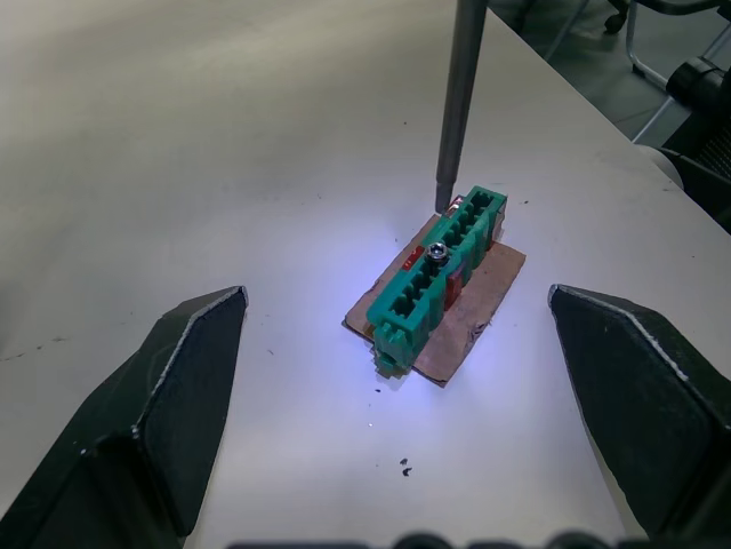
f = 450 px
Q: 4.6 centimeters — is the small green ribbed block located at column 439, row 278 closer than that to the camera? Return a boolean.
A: False
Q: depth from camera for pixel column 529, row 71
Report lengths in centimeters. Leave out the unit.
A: 16.6
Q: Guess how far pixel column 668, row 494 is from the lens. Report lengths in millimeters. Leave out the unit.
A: 65
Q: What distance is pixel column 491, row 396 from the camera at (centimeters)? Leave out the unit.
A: 9.6
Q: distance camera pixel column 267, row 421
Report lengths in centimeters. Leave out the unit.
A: 9.5
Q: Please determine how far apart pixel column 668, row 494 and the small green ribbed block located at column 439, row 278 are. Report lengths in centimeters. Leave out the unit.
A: 5.2
